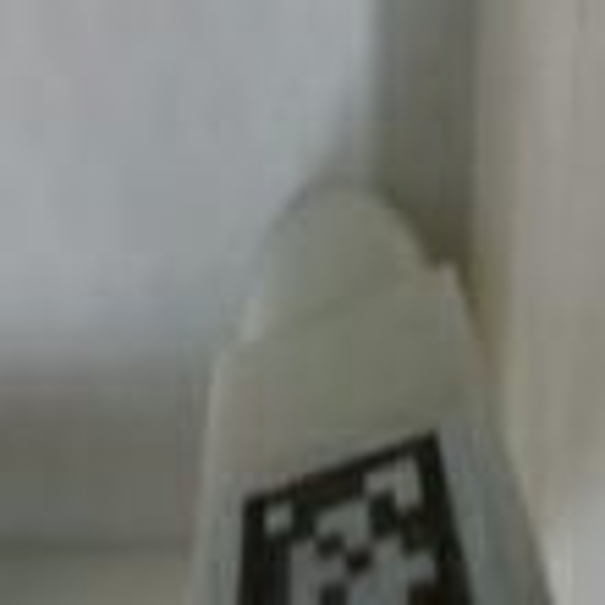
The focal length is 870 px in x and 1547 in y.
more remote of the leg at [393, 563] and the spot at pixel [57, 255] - The spot at pixel [57, 255].
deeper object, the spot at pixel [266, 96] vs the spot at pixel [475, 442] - The spot at pixel [266, 96].
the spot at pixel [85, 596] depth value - 13.7 cm.
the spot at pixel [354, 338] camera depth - 10.7 cm.
